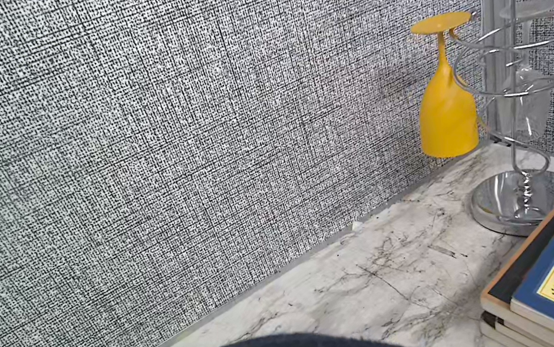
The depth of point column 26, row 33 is 44.3 centimeters.
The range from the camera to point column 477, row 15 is 75.7 centimeters.
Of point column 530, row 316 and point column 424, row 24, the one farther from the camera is point column 424, row 24.
